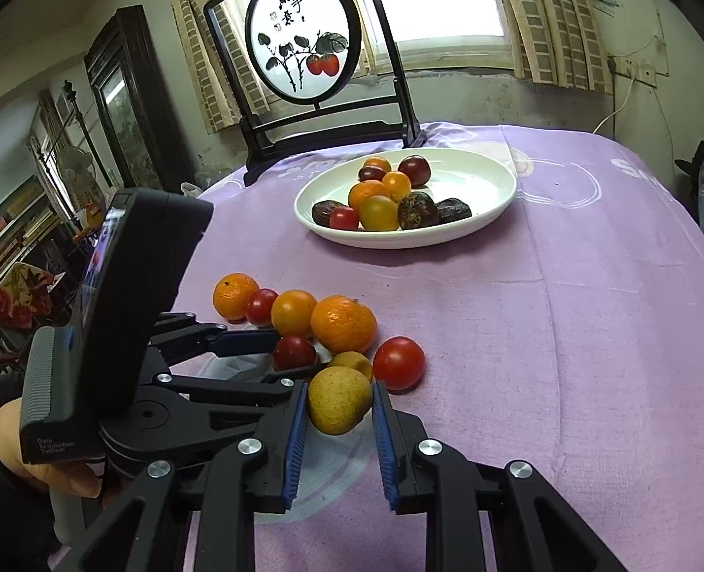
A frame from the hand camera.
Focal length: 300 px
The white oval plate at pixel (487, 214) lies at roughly 23.1 centimetres from the camera.
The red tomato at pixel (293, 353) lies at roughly 18.3 centimetres from the camera.
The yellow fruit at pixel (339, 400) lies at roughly 10.6 centimetres from the camera.
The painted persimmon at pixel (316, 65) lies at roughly 43.6 centimetres from the camera.
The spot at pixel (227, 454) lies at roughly 6.6 centimetres from the camera.
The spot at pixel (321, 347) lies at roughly 20.7 centimetres from the camera.
